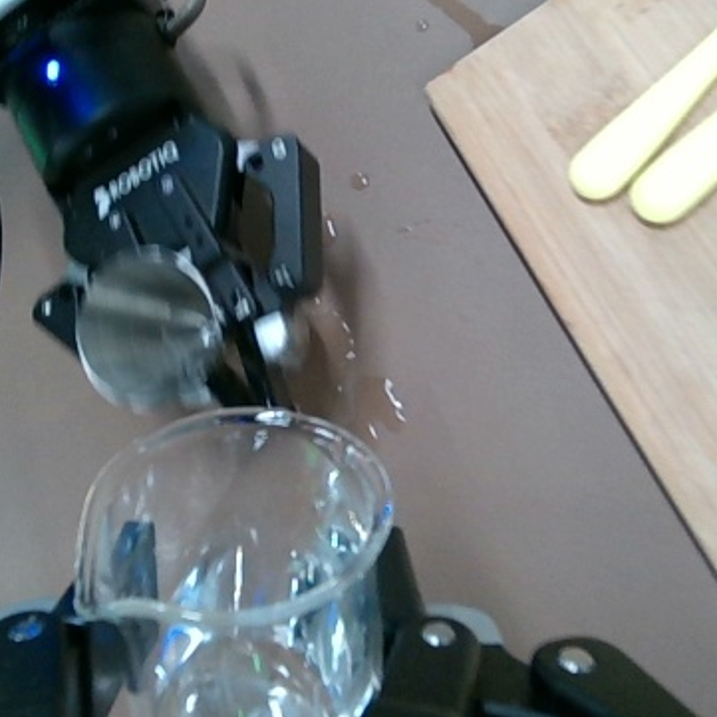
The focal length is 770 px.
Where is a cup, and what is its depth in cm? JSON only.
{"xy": [237, 527], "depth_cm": 16.1}
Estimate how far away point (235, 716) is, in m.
0.136
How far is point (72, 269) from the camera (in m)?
0.273
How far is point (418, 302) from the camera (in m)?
0.347
